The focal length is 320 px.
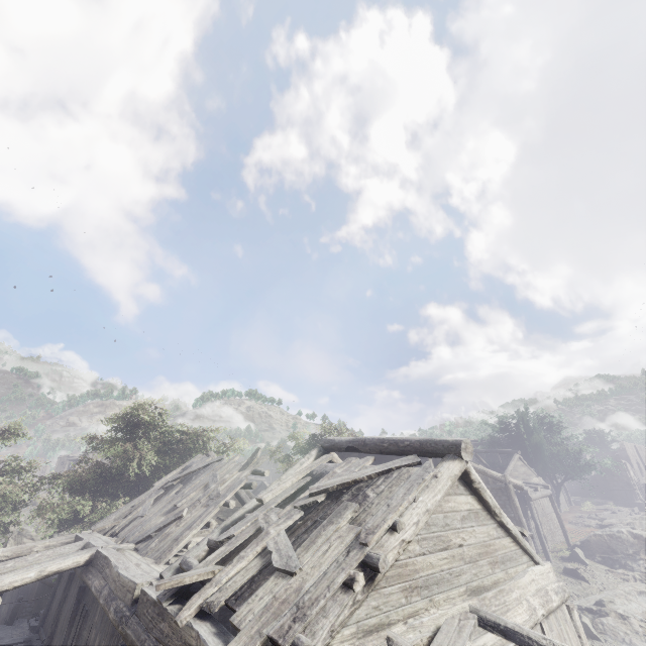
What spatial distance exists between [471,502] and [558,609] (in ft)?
13.8

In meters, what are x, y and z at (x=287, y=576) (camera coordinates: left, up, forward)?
(0.54, -3.79, 4.82)

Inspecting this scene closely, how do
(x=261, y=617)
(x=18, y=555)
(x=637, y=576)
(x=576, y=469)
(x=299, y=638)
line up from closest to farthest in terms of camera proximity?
(x=299, y=638) → (x=261, y=617) → (x=18, y=555) → (x=637, y=576) → (x=576, y=469)

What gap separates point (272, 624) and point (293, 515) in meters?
2.37

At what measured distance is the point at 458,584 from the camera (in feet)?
19.8

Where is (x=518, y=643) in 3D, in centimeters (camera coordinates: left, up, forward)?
(-310, -509, 513)

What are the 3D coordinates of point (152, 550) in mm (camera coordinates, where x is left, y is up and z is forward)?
(4969, -6650, 9438)

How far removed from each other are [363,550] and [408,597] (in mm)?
1240

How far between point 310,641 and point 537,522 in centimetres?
3166

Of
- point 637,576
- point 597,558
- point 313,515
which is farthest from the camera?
point 597,558

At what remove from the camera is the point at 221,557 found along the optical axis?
6.04 meters

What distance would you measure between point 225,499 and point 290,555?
19.9 feet

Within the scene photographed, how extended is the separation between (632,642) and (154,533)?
2347 centimetres

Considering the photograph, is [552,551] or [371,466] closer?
[371,466]

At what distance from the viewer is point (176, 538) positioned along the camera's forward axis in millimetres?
9445

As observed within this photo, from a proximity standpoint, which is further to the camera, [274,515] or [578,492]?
[578,492]

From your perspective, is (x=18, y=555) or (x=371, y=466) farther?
(x=18, y=555)

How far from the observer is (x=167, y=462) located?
20797 millimetres

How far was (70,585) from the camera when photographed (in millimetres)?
10609

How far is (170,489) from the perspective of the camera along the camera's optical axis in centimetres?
1398

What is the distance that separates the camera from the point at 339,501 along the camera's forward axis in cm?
658

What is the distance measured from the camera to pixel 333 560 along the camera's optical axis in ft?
16.0

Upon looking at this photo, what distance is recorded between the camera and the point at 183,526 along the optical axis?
1001 cm
